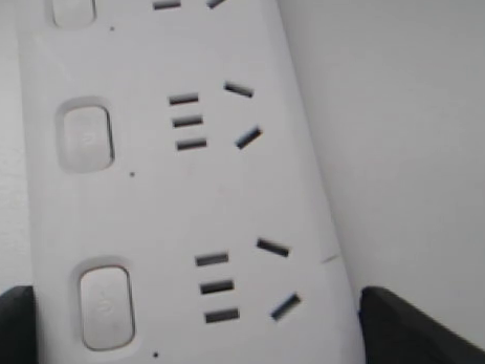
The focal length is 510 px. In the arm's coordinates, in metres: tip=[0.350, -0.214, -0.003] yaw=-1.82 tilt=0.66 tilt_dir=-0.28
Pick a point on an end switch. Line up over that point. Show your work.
End switch: pixel (107, 307)
Where the gripper would land: (203, 345)
Error right in the image ≈ -0.020 m
Error up in the image ≈ 0.007 m
Image right, in the arm's axes = (cos(yaw), sin(yaw)) = (cos(-1.82), sin(-1.82)) = (-0.247, -0.969)
Image up, in the arm's axes = (-sin(yaw), cos(yaw)) = (0.969, -0.247)
Move = error right × image right + error up × image up = -0.020 × (-0.247, -0.969) + 0.007 × (0.969, -0.247) = (0.012, 0.018) m
New position = tip + move = (0.350, -0.214) + (0.012, 0.018) = (0.362, -0.196) m
Length of the move = √(0.012² + 0.018²) = 0.022 m
Lined up before moving (within 0.02 m)? 0.022 ≥ 0.02, so no
